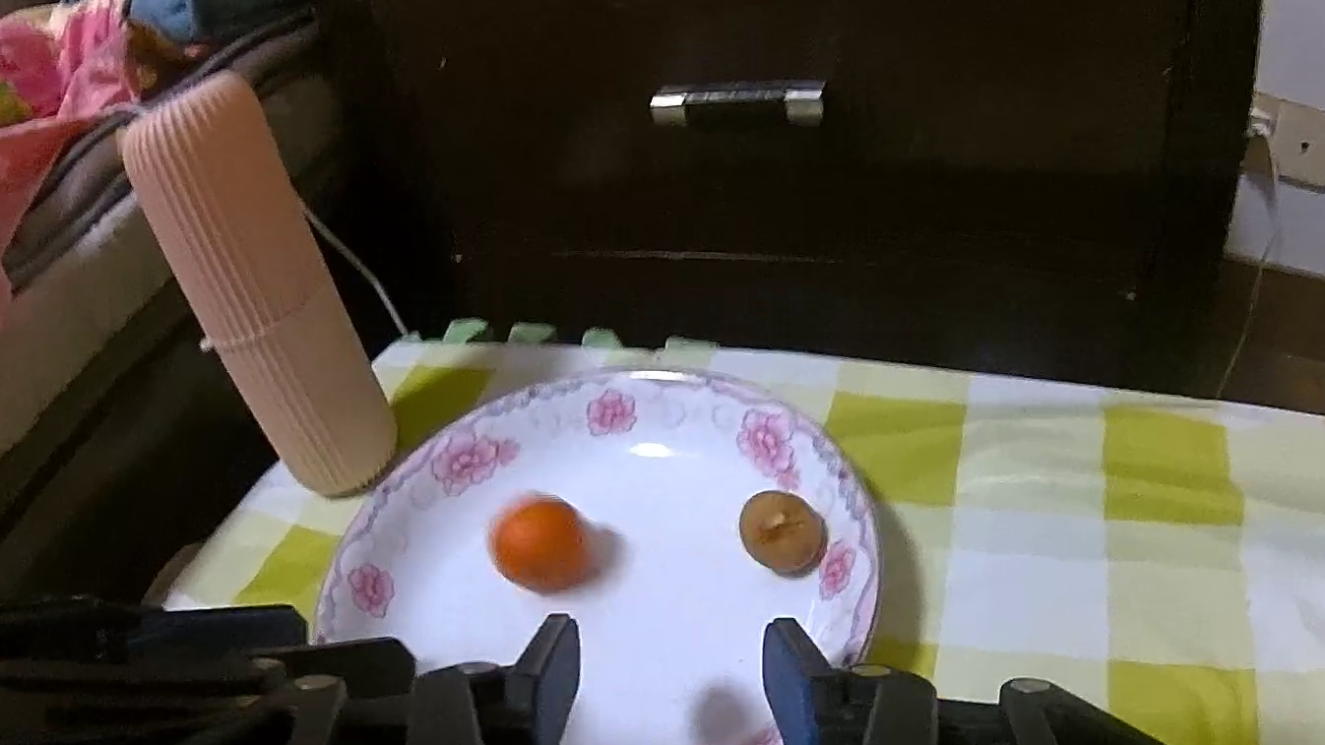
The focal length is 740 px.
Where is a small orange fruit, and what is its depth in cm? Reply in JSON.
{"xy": [540, 542], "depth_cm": 23.5}
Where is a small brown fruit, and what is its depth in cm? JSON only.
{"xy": [780, 530], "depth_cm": 22.4}
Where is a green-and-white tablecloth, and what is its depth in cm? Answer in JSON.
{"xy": [1104, 519], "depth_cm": 22.8}
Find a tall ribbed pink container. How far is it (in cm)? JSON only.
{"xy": [258, 292], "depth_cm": 24.4}
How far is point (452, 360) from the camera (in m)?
0.376
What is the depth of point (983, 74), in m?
0.296
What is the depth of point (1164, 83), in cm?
25.9
